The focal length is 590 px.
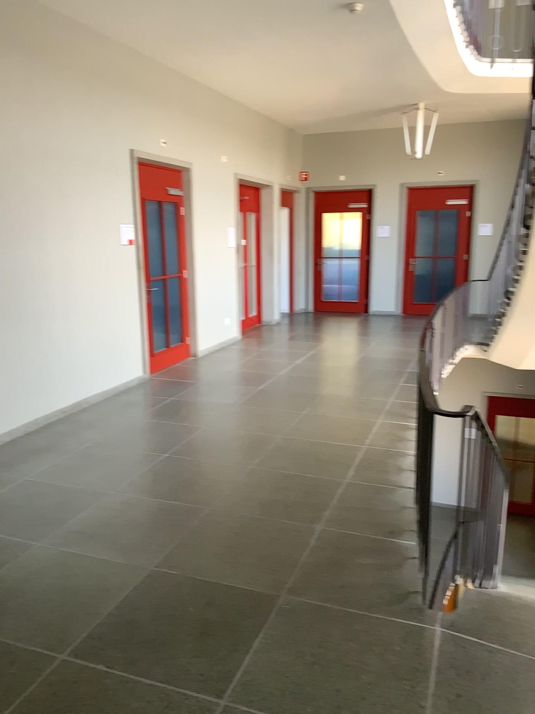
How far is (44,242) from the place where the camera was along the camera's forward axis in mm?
4980

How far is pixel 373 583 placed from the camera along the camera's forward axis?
279 centimetres

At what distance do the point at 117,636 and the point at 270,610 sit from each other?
2.13 feet

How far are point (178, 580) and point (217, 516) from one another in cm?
67

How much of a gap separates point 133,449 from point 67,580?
1.71m

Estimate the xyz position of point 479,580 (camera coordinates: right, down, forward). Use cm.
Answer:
(119, 129, 331)

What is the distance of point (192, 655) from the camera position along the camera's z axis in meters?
2.31

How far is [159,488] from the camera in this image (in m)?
3.83

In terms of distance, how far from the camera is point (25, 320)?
486 cm

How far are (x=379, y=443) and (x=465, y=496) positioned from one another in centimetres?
151

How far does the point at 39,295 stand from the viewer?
16.3 feet

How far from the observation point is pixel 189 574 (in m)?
2.87

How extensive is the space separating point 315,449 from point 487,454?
1710mm

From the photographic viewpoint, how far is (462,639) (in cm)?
242

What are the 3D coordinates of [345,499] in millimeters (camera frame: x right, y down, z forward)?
(489, 925, 3666)

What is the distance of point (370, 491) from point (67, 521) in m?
1.85

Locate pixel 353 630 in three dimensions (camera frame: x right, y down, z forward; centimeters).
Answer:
(36, 116, 246)

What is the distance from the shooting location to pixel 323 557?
9.88ft
